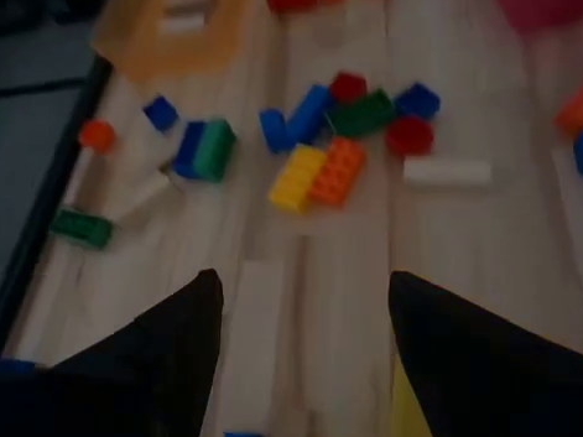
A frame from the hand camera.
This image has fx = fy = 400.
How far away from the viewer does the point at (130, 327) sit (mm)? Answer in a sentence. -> The point at (130, 327) lies at roughly 71 millimeters from the camera.
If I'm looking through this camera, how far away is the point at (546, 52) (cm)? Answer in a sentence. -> The camera sees the point at (546, 52) at a depth of 40.7 centimeters.
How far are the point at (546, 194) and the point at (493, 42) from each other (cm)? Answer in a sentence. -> The point at (546, 194) and the point at (493, 42) sit about 18.7 centimeters from each other.
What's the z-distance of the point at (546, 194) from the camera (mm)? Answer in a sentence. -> In camera coordinates, the point at (546, 194) has a depth of 342 millimeters.
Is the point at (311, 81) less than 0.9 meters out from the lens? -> Yes.
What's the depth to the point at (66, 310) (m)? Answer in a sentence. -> From the lens, the point at (66, 310) is about 0.405 meters away.
